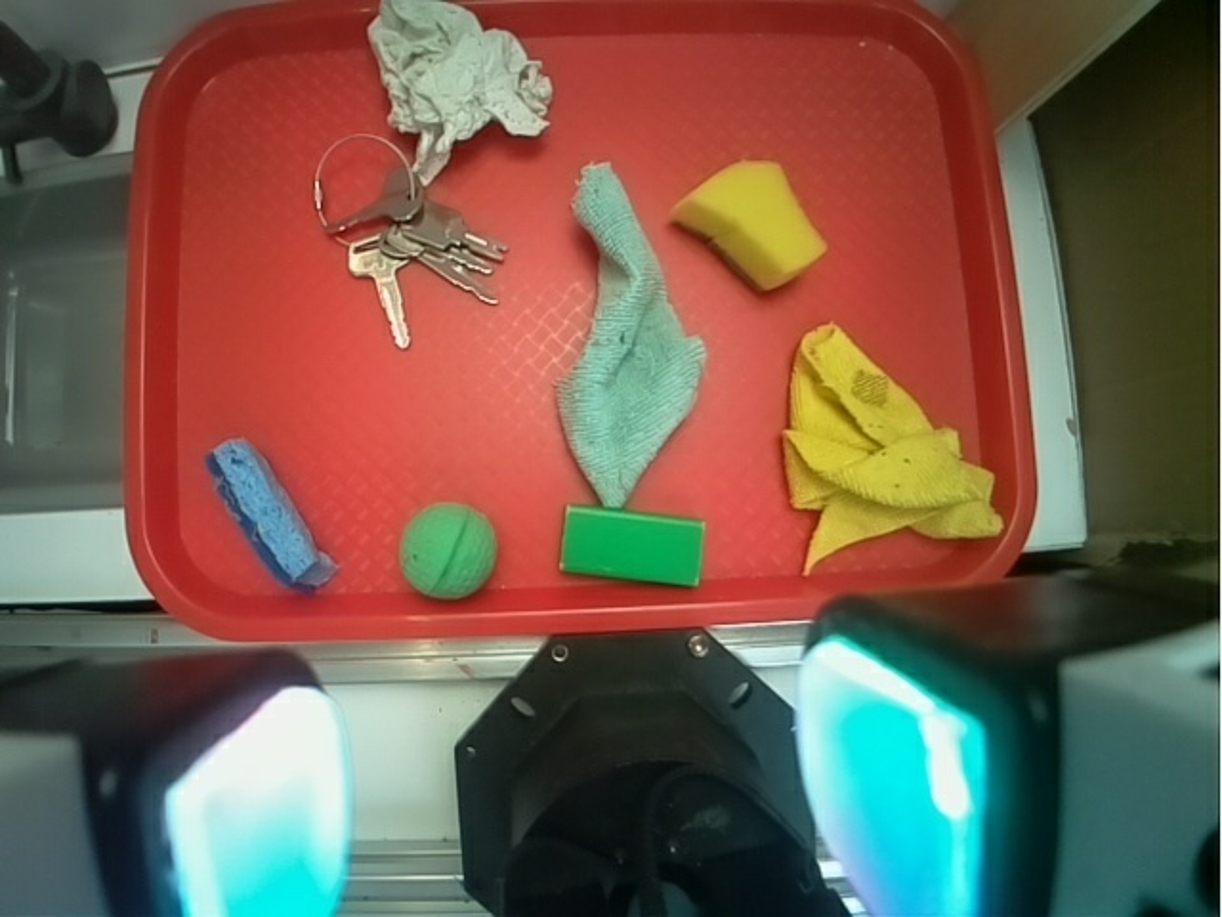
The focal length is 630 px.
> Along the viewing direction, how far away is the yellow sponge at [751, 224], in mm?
264 mm
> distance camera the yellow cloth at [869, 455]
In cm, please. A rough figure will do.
26 cm
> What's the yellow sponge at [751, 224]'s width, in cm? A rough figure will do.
4 cm
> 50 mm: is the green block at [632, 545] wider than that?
no
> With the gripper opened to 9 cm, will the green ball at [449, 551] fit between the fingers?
yes
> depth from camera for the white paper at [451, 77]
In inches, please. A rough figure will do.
10 in
